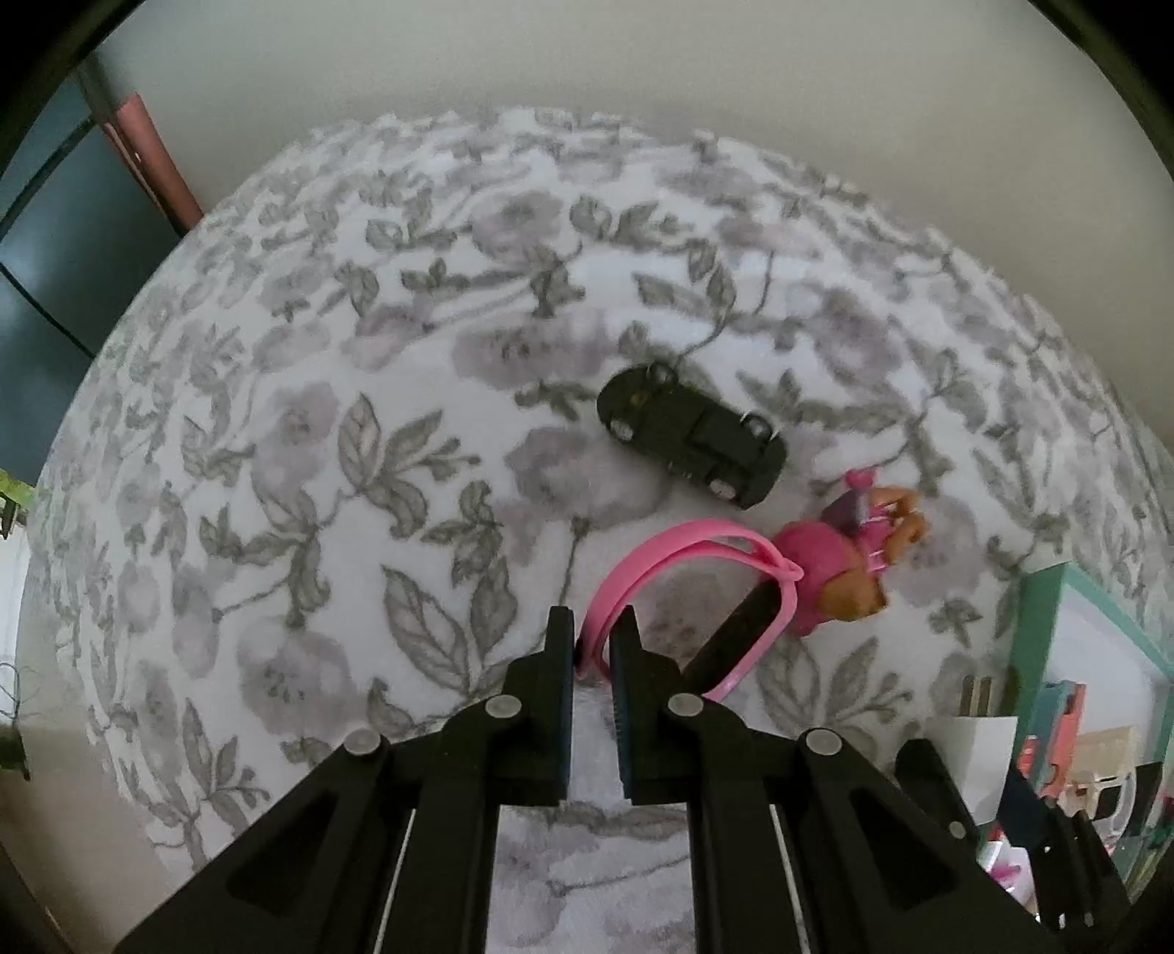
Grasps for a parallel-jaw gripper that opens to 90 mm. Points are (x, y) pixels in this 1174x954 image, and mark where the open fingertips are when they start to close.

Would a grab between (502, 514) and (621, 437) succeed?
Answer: No

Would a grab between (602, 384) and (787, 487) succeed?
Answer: Yes

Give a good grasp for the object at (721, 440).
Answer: [[593, 396], [777, 503]]

